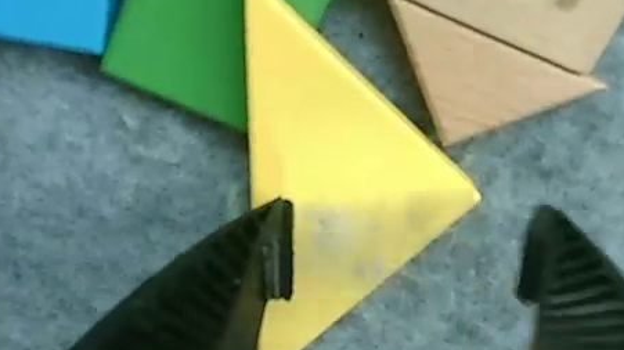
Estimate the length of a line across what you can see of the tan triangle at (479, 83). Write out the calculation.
Physical size ~ 2.2 cm
Opposite edges: (456, 141), (497, 41)
Size in the image = sqrt((497 - 456)**2 + (141 - 41)**2) = 108 px
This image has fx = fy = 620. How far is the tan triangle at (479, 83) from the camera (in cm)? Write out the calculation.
Depth = focal length * physical size / size in the image = 620 * 2.2 / 108 = 12.6 cm
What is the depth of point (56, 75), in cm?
13.4
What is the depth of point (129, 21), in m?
0.120
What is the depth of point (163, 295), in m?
0.093
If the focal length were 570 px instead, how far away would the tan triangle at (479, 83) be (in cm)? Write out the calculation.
Depth = focal length * physical size / size in the image = 570 * 2.2 / 108 = 11.6 cm
